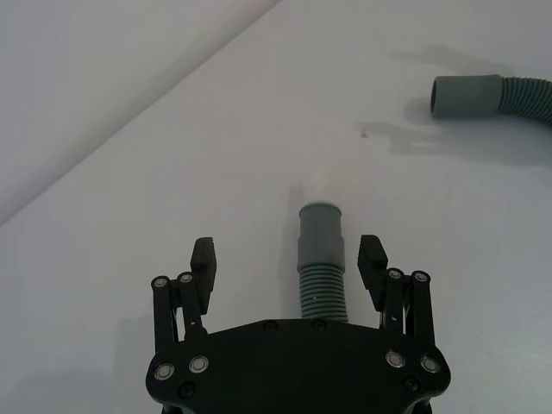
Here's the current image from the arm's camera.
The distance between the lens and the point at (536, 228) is 20.2 cm.
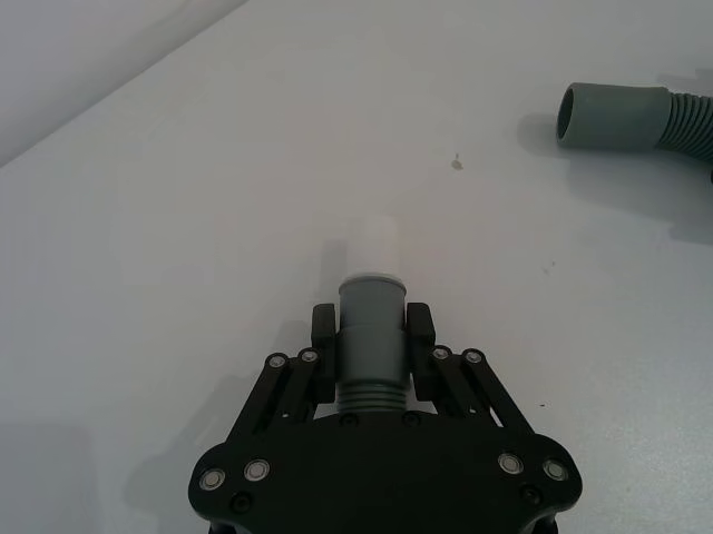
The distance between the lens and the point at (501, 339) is 17.4 cm.
